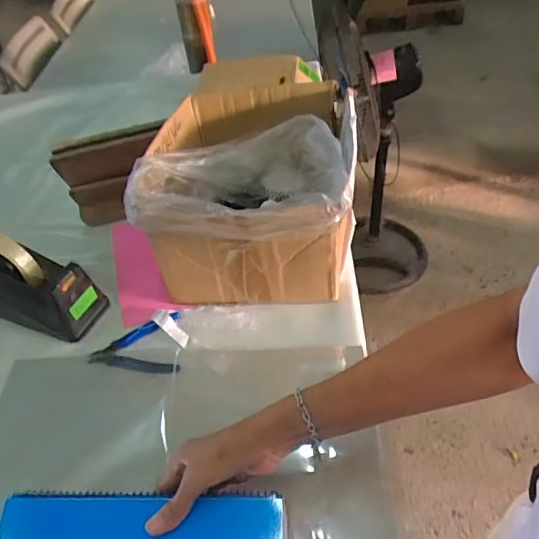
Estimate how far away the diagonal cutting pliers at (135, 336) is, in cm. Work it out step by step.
Edges: (88, 360), (179, 369)
Real size parallel to the image plane: about 11.6 cm
Size in pixels = sqrt((179 - 88)^2 + (369 - 360)^2) = 91 px
Focal length: about 490 px
Distance from the camera = focal length * real size / size in pixels = 490 * 11.6 / 91 = 62.5 cm
